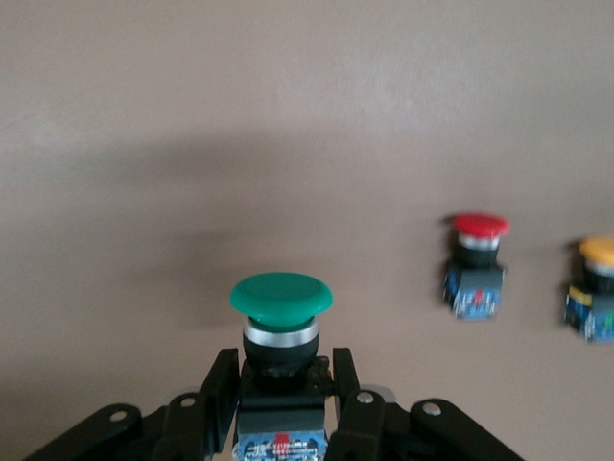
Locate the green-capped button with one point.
column 281, row 296
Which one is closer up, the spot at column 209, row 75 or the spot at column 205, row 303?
The spot at column 209, row 75
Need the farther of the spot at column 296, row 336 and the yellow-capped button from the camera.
The yellow-capped button
